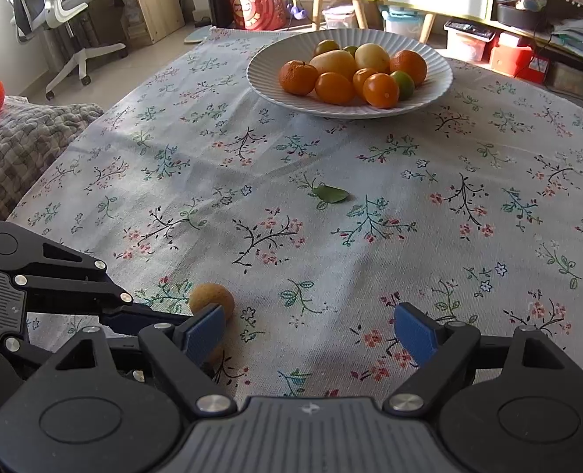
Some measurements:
Point (x=124, y=134) lies at roughly 32.8 cm from the camera.
From where the picture was taken, point (x=391, y=286) is about 19.0 cm away.
Point (x=129, y=67) and point (x=319, y=467) sit about 183.0 cm from each other.
In terms of distance to the camera, between point (x=129, y=67) and point (x=180, y=426) the larger belongs to point (x=129, y=67).
Relative to the camera, point (x=286, y=275) sits at a depth of 21.1 cm.
Depth-wise, of point (x=495, y=92) and point (x=319, y=467), the nearer is point (x=319, y=467).
